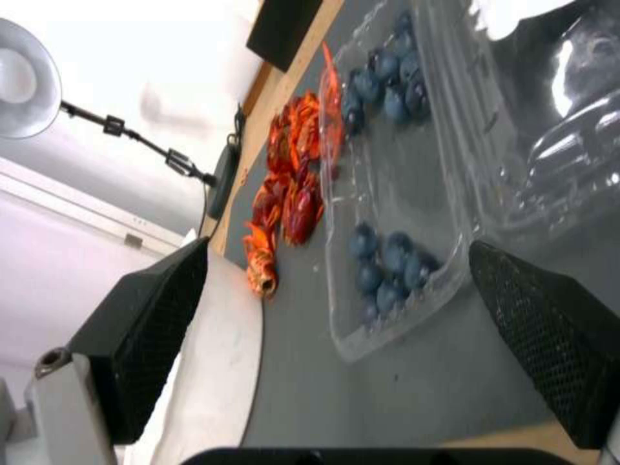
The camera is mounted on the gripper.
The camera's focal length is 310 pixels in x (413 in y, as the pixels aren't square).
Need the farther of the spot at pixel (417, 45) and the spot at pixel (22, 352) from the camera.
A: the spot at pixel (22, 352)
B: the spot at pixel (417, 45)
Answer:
A
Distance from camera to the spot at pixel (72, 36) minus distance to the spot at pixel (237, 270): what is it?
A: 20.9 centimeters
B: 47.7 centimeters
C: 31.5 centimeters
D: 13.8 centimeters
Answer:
C
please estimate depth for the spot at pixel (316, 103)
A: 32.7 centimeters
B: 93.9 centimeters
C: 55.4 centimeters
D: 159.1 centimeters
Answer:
A
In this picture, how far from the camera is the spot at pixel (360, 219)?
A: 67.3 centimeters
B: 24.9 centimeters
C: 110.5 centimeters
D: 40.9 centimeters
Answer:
B
